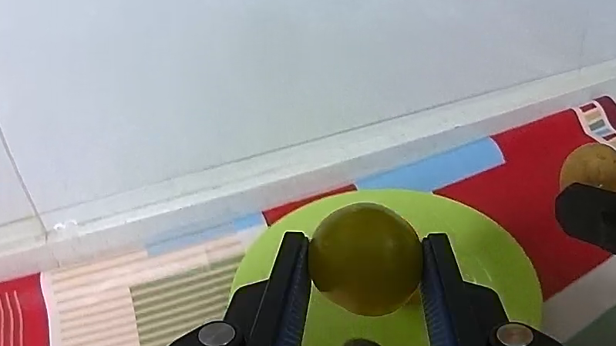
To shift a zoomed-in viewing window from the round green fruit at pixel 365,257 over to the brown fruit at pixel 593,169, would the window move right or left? right
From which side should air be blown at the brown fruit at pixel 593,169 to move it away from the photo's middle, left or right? left
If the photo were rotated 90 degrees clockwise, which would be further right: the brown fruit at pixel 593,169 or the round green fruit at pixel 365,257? the brown fruit
